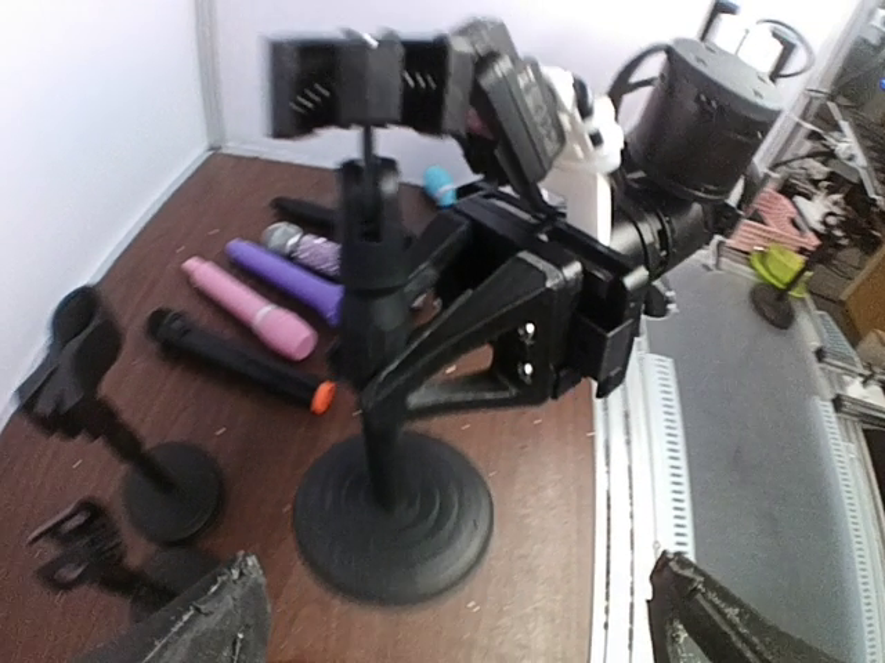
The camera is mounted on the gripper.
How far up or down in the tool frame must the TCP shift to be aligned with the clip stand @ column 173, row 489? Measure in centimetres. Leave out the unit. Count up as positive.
-19.9
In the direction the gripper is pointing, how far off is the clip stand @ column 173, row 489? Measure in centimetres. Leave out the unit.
22.6
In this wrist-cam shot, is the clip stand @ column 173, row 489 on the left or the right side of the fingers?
left
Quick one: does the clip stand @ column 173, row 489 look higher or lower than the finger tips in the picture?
higher
